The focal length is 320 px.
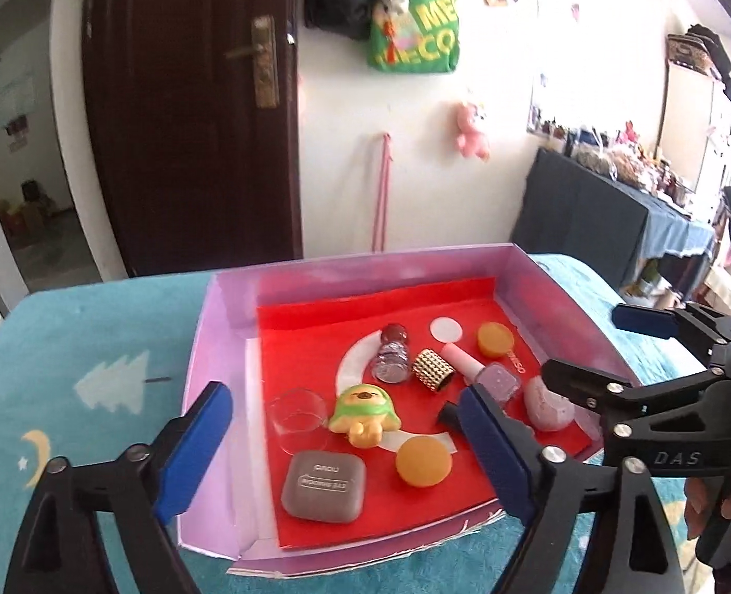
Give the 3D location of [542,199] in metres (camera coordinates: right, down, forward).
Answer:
(0.817, -0.446, 1.263)

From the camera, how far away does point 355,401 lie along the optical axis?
202 millimetres

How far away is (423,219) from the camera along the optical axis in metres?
1.346

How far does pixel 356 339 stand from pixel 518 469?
22.8cm

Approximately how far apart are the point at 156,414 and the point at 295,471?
0.132 metres

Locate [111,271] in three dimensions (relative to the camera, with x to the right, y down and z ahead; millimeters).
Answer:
(-1156, -123, 1127)

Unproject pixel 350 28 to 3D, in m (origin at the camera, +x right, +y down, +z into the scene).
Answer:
(-0.029, -0.838, 0.740)

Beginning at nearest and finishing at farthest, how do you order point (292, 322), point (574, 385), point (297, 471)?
point (574, 385) → point (297, 471) → point (292, 322)

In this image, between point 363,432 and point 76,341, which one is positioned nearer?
point 363,432

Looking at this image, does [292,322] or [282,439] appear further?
[292,322]

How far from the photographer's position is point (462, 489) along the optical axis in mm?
182

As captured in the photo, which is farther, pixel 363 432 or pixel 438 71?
pixel 438 71

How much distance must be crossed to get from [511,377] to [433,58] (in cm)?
103.0

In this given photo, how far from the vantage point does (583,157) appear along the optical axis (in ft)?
3.482

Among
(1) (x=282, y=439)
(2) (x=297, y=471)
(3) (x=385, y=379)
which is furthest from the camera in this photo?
(3) (x=385, y=379)

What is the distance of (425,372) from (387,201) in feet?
3.577

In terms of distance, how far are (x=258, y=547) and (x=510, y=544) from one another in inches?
6.36

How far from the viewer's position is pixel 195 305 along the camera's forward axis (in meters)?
0.315

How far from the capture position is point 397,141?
1.115 metres

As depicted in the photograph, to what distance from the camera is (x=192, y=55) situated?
0.585 m

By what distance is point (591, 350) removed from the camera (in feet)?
0.745

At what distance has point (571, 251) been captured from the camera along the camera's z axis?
1.133m

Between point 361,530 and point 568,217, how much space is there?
1373 mm
